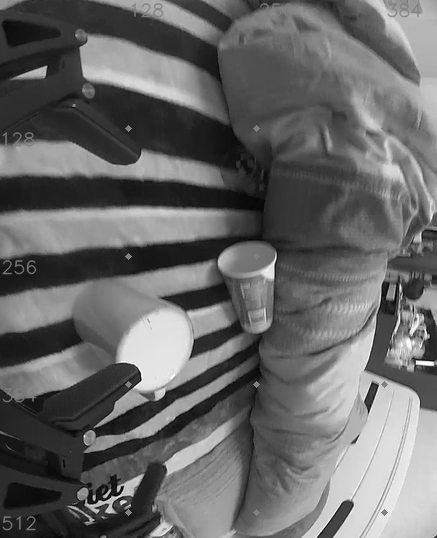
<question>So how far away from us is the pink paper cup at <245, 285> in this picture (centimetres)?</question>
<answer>approximately 30.6 cm</answer>
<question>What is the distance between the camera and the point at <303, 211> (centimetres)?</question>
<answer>approximately 28.0 cm</answer>
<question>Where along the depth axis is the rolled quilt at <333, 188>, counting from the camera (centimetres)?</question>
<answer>approximately 23.9 cm</answer>
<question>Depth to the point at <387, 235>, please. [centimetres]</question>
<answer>approximately 25.7 cm</answer>
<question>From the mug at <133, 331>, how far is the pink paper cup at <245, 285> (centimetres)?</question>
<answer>approximately 17.8 cm</answer>
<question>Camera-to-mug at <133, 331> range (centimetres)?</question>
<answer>approximately 15.7 cm</answer>
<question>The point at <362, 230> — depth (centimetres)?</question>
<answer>approximately 25.4 cm</answer>
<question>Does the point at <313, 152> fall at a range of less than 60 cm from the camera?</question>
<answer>yep</answer>
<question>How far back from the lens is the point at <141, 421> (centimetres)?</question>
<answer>approximately 26.9 cm</answer>
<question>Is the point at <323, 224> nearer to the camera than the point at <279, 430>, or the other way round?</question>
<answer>the point at <323, 224></answer>
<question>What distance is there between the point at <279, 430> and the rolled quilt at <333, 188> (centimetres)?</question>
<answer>approximately 41.5 cm</answer>
